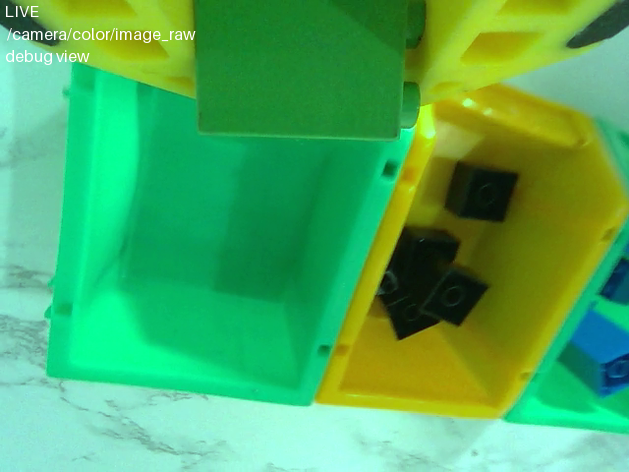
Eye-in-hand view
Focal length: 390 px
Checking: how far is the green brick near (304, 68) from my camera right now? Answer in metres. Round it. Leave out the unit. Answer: 0.07
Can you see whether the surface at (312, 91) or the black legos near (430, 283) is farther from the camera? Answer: black legos near (430, 283)
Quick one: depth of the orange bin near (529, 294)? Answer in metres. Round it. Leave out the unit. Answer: 0.22
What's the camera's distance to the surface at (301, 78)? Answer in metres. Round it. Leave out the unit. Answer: 0.07
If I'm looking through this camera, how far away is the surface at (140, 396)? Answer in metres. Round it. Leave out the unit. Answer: 0.27
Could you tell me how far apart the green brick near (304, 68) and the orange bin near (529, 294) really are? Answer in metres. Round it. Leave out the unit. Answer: 0.20
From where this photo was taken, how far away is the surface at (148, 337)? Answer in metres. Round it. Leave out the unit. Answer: 0.19
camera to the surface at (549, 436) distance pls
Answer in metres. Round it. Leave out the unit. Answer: 0.37
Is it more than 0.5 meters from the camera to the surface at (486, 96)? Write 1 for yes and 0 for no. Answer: 0
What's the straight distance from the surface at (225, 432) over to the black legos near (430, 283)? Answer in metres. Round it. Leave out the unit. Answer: 0.20
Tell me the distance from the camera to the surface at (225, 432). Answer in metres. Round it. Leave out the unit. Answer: 0.29
